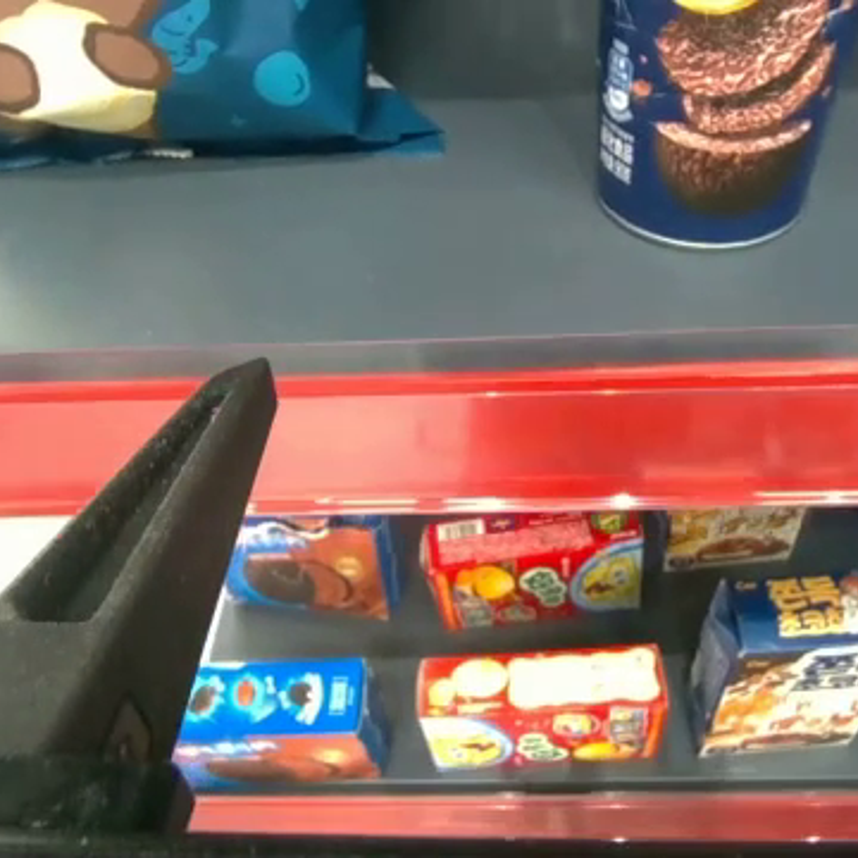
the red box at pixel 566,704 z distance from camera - 464 mm.
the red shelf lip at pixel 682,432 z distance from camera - 210 mm.
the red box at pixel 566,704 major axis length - 147 mm.
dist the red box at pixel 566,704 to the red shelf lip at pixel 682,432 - 301 mm.
